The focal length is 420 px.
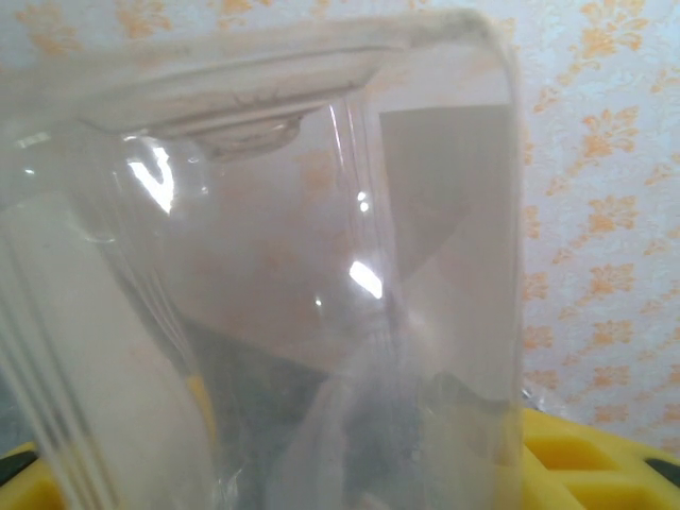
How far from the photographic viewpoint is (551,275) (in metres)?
0.49

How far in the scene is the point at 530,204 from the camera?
0.44 m

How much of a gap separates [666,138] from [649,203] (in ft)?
0.23

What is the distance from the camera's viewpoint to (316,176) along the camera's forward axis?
0.47 metres

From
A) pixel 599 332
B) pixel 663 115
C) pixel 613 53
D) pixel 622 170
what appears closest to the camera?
pixel 613 53

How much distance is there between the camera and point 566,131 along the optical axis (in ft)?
1.28

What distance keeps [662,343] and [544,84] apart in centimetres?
39.9

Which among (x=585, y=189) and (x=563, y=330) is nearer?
(x=585, y=189)

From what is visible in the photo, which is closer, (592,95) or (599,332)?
(592,95)

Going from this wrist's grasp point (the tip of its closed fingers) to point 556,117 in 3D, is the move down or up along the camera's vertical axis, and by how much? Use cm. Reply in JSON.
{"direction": "up", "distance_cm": 16.3}

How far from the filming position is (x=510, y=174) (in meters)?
0.43

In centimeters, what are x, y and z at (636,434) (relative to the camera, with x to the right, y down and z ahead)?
(48.3, 28.4, 66.1)

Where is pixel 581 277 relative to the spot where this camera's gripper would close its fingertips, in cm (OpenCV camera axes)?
(29.0, -0.9, 39.6)

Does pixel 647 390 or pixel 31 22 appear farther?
pixel 647 390

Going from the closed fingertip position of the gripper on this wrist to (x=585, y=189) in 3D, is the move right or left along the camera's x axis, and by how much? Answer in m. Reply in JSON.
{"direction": "right", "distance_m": 0.256}

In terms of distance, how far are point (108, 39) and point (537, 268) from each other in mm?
506

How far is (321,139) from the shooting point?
462 millimetres

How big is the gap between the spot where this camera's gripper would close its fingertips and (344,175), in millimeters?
397

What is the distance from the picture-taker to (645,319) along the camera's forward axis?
518 millimetres

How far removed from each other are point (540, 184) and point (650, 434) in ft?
1.69

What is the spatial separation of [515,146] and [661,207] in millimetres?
171

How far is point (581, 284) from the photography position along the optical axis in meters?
0.49

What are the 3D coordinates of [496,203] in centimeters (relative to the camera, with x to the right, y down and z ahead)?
(17.6, -5.7, 45.3)

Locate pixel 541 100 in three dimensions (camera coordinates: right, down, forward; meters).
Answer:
(0.188, -0.141, 0.376)

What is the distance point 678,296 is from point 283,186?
0.49 m

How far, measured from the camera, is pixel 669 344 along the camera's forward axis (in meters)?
0.54

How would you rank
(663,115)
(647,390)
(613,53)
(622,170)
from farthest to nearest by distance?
1. (647,390)
2. (622,170)
3. (663,115)
4. (613,53)
